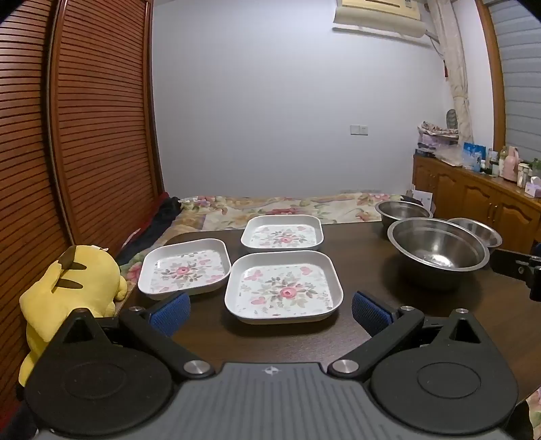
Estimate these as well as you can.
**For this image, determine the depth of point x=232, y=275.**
The depth is 36 centimeters.

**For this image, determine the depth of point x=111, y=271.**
The depth is 63 centimeters.

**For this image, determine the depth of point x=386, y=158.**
The depth is 215 centimeters.

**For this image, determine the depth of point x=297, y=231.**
The depth is 52 centimeters.

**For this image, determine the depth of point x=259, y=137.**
The depth is 210 centimeters.

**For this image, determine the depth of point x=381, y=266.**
The depth is 39 centimeters.

